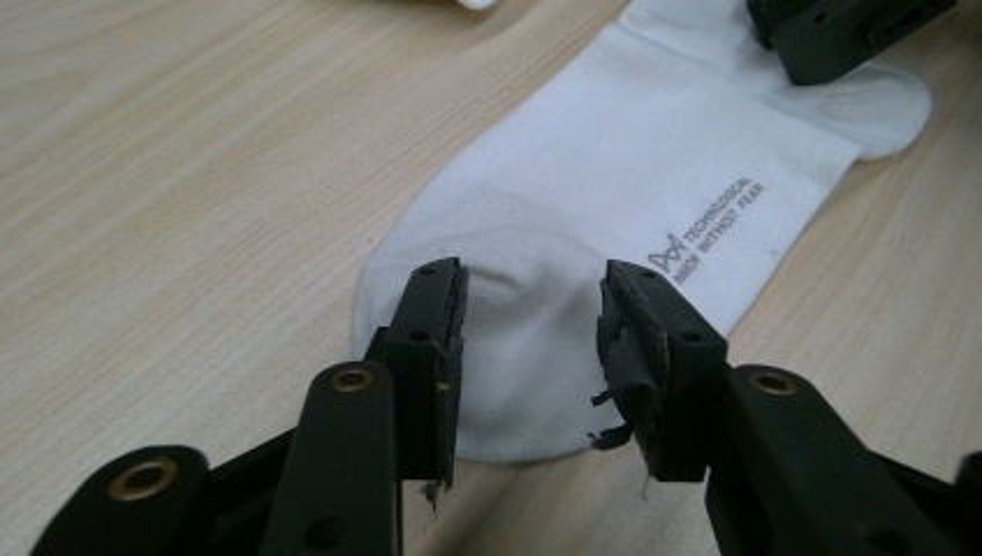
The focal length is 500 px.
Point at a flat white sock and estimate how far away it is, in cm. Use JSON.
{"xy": [647, 218], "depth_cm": 13.4}
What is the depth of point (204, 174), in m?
0.130
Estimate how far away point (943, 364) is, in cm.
12.0
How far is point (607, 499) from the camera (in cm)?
10.1
